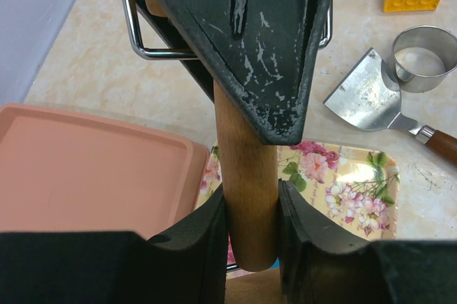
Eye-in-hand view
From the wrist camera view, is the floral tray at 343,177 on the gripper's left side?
no
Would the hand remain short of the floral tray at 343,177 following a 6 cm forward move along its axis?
yes
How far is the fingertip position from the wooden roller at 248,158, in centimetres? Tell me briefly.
approx 5.0 cm
